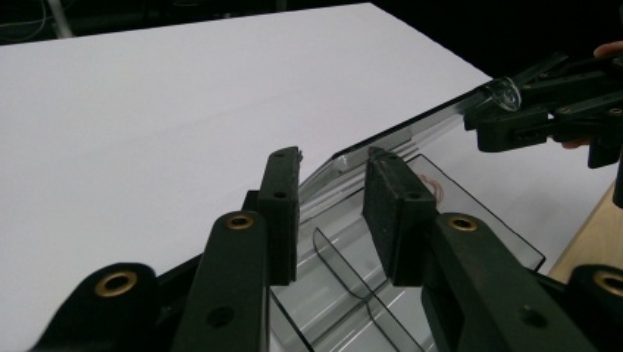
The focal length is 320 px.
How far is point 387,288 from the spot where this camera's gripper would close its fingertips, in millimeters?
160

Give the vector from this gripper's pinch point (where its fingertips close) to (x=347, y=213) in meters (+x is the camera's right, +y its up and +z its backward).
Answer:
(0.022, -0.031, -0.168)

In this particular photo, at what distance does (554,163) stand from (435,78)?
0.198 m

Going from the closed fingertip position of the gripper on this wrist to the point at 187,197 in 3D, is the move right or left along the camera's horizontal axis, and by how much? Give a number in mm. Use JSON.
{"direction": "left", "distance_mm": 111}

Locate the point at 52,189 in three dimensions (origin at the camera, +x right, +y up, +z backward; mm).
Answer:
(-196, -10, -239)

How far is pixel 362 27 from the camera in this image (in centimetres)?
55.7

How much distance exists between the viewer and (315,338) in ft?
0.681

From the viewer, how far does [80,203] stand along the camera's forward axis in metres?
0.237

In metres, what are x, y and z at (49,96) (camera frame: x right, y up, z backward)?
(-0.249, 0.076, -0.300)

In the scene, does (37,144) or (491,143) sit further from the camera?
(37,144)

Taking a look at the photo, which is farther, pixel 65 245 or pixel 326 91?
pixel 326 91

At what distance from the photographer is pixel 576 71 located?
0.231 metres

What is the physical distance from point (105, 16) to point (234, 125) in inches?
65.00

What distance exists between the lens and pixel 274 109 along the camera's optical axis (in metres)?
0.357

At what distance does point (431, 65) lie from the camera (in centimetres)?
51.1

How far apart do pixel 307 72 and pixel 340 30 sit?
16.0 centimetres

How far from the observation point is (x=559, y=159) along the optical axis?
0.408 meters

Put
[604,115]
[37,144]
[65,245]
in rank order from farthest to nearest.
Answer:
1. [37,144]
2. [65,245]
3. [604,115]

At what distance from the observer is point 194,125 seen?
12.37 inches

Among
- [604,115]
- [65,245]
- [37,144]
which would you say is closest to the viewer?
[604,115]

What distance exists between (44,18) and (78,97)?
1561 millimetres

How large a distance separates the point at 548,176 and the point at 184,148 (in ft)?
1.345

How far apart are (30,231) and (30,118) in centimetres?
12.2

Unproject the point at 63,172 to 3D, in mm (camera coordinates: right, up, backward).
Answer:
(-196, 3, -251)

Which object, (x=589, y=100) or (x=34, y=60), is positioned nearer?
(x=589, y=100)

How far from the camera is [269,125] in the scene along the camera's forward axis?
1.105ft

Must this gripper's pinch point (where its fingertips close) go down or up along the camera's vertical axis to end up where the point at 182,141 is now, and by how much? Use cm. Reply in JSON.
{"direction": "up", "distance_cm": 3.5}
